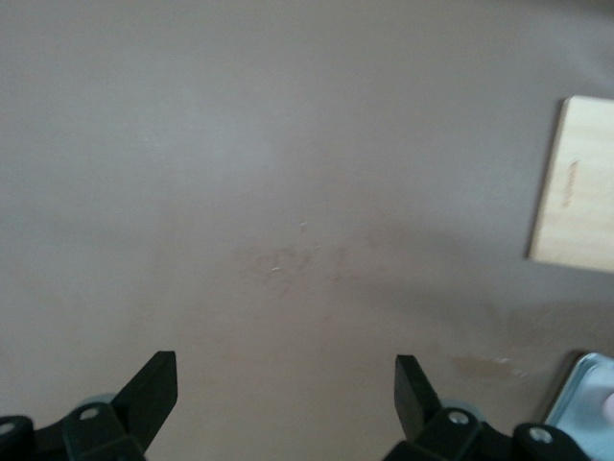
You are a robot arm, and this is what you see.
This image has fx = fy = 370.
In this image, the depth of the point at 156,278 is roughly 595mm.
Seen from the camera, the point at 181,359 lies at a depth of 611mm.
The point at 71,348 is at a depth of 616mm.
The camera is separated from the point at 548,305 by 578mm.
Seen from the camera, the point at 288,321 lies at a depth of 597mm.
